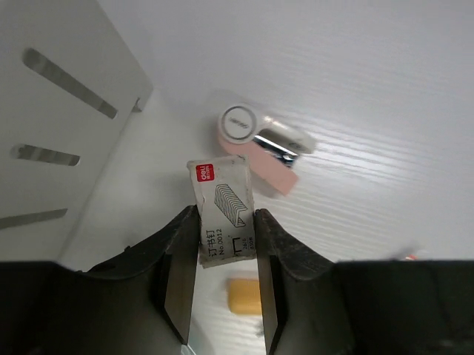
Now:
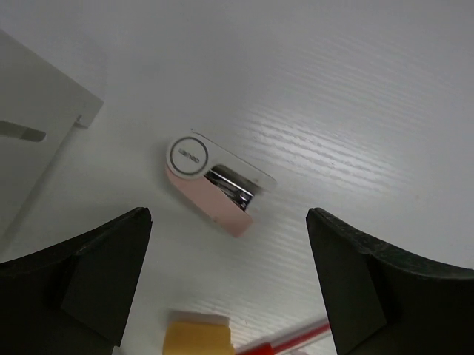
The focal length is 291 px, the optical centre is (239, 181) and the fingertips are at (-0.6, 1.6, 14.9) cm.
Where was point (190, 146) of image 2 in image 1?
[239, 114]
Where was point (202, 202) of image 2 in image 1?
[253, 163]
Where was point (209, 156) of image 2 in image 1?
[257, 122]
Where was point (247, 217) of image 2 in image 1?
[293, 174]
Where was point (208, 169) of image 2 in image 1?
[256, 134]
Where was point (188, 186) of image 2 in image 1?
[239, 150]
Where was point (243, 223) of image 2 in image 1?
[289, 181]
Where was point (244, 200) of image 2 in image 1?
[288, 159]
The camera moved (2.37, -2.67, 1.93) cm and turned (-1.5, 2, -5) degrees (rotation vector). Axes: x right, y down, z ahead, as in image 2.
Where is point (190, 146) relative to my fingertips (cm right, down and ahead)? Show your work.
Same point in image 1: (239, 114)
Lens distortion: small
Corrected for the turn = (239, 114) rotated by (1.5, -2, 5) degrees = (235, 106)
Disparity in x = 235 - 190 = 45 px
Pixels from centre = 235 - 239 = -4 px
Depth = (focal length * move right - pixels from centre * move ahead) / disparity = (291 * 2.37 - (-4) * 1.93) / 45 = (689.67 - (-7.72)) / 45 = 697.39 / 45 = 15.5 cm
Right of the camera = (x - centre x) * depth / focal length = (190 - 239) * 15.5 / 291 = -2.6 cm
Down from the camera = (y - centre y) * depth / focal length = (146 - 181) * 15.5 / 291 = -1.9 cm
Offset = (right, down, depth) - fingertips = (-2.6, -1.9, 15.5) - (-0.6, 1.6, 14.9) = (-2.0, -3.5, 0.6) cm
Would the fingertips close on that exact spot? no
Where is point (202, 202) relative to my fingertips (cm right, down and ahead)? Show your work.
Same point in image 1: (253, 163)
Lens distortion: small
Corrected for the turn = (253, 163) rotated by (1.5, -2, 5) degrees = (245, 156)
Disparity in y = 156 - 202 = -46 px
Pixels from centre = 156 - 181 = -25 px
Depth = (focal length * move down - pixels from centre * move ahead) / disparity = (291 * (-2.67) - (-25) * 1.93) / (-46) = (-776.97 - (-48.25)) / (-46) = -728.72 / (-46) = 15.8 cm
Right of the camera = (x - centre x) * depth / focal length = (202 - 239) * 15.8 / 291 = -2.0 cm
Down from the camera = (y - centre y) * depth / focal length = (202 - 181) * 15.8 / 291 = 1.1 cm
Offset = (right, down, depth) - fingertips = (-2.0, 1.1, 15.8) - (-0.6, 1.6, 14.9) = (-1.4, -0.5, 0.9) cm
Would the fingertips close on that exact spot? maybe
